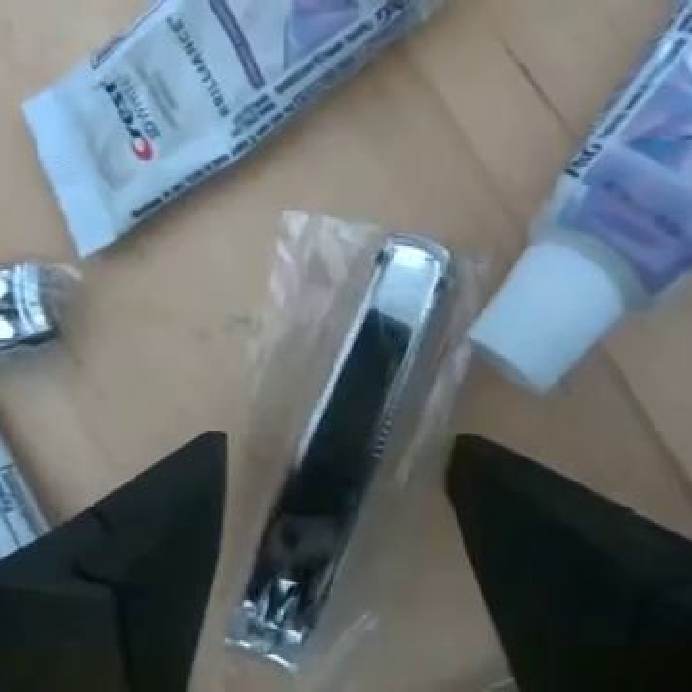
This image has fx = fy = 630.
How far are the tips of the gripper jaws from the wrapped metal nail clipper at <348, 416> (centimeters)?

0.9 cm.

